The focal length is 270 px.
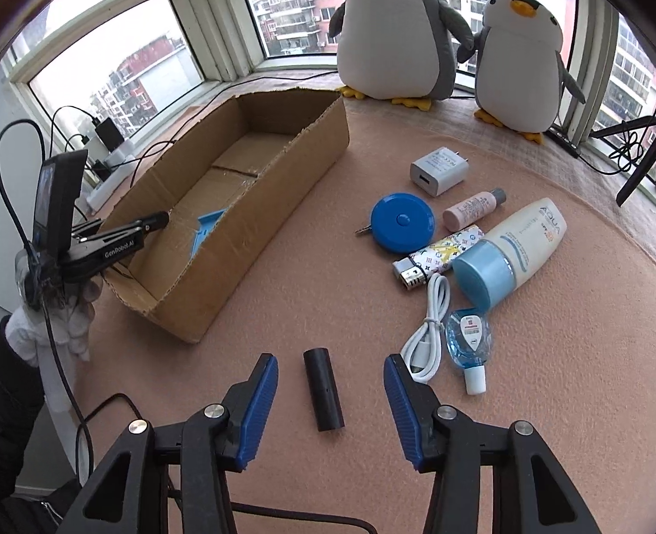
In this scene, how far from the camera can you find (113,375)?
0.19 meters

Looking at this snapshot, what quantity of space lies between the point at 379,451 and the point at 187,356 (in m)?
0.16

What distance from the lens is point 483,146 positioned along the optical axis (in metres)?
0.26

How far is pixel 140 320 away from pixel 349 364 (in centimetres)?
20.4

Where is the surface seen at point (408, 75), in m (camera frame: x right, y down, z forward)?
(0.105, -0.258, 0.282)

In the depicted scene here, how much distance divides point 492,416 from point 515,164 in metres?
0.26

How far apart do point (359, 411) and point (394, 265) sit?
102 millimetres

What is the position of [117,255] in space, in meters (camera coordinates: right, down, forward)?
(-0.175, -0.014, 0.174)

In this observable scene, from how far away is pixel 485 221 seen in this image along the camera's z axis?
0.20 m

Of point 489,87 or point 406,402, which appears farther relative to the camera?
point 489,87

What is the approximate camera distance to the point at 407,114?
0.31m

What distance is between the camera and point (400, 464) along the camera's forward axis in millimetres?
128

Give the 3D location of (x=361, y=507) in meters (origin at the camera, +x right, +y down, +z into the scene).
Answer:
(0.021, 0.147, 0.116)

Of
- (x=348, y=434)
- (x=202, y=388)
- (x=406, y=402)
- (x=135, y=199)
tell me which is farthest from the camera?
(x=135, y=199)

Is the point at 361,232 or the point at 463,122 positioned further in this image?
the point at 463,122

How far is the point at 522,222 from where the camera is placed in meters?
0.17

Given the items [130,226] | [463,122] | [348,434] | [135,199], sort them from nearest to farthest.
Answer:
[348,434] < [130,226] < [135,199] < [463,122]

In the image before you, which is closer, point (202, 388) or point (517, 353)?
point (517, 353)

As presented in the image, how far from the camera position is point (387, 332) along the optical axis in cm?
17.3

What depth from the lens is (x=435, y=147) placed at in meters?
0.26

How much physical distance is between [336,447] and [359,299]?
102 mm

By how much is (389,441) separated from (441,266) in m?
0.12

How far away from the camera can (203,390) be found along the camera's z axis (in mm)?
171
